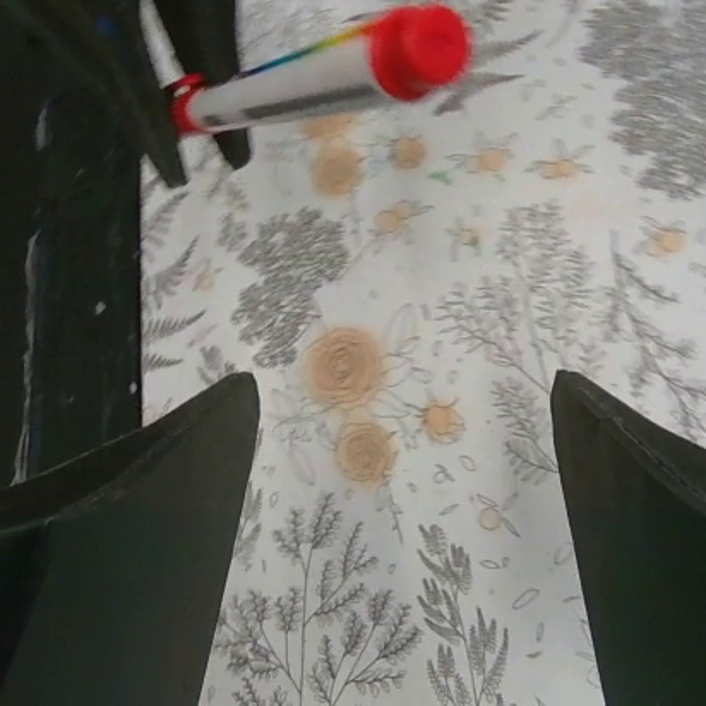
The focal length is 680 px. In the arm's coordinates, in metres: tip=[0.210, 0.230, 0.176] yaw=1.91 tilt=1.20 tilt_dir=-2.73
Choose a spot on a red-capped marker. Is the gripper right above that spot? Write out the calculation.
Red-capped marker: at (311, 81)
Where the gripper would land: (479, 459)
Error right in the picture ≈ 0.002 m
Error up in the picture ≈ 0.028 m
Picture right, in the arm's axes = (cos(yaw), sin(yaw)) = (cos(1.91), sin(1.91)) = (-0.333, 0.943)
Picture up, in the arm's axes = (-sin(yaw), cos(yaw)) = (-0.943, -0.333)
Move = error right × picture right + error up × picture up = 0.002 × (-0.333, 0.943) + 0.028 × (-0.943, -0.333) = (-0.027, -0.007) m
Goal = tip + move = (0.210, 0.230) + (-0.027, -0.007) = (0.183, 0.223) m
Distance to move = √((-0.027)² + (-0.007)²) = 0.028 m
Lined up (within 0.02 m)? 0.028 ≥ 0.02, so no
